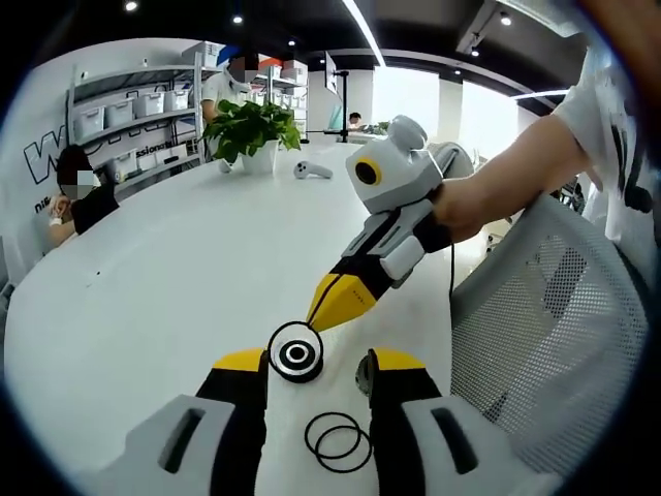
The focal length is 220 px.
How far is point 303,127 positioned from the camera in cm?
399.4

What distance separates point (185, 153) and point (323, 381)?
9.218ft

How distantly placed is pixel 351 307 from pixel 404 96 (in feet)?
18.212

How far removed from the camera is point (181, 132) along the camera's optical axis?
2025 mm

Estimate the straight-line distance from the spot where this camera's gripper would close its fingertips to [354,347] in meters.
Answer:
0.099

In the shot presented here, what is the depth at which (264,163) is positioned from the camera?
0.744m

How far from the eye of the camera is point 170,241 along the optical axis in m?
0.362

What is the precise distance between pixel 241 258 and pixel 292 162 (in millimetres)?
747

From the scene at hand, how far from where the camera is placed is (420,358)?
189mm

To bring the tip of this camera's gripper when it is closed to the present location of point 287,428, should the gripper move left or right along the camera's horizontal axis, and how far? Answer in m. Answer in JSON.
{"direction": "left", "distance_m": 0.036}

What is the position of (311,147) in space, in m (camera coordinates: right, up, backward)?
(-0.114, 0.746, -1.435)

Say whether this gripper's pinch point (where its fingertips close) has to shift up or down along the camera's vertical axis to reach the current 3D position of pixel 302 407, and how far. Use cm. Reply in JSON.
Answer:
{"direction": "down", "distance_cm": 7.3}

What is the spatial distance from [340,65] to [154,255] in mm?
5877

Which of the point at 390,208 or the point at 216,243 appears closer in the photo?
the point at 390,208

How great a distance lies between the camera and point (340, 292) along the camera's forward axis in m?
0.148

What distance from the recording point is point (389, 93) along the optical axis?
3.993 m

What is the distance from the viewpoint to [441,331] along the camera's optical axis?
0.708 feet

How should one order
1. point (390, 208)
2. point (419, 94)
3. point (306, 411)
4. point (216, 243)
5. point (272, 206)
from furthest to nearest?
point (419, 94) > point (272, 206) > point (216, 243) > point (390, 208) > point (306, 411)

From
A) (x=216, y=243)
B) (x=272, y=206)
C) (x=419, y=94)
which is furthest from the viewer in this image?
(x=419, y=94)

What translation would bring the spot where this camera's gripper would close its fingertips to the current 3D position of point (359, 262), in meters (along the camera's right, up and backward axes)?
(0.021, 0.050, -0.051)

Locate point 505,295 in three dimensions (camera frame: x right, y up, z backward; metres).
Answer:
(0.207, -0.050, -0.188)

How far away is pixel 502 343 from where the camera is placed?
0.158m

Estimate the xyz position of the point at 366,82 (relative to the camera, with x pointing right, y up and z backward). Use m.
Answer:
(0.928, 4.064, -4.028)

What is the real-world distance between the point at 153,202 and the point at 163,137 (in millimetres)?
2317

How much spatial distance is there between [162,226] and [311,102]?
5389mm

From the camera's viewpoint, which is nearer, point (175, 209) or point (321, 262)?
point (321, 262)

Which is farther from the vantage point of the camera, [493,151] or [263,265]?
[493,151]
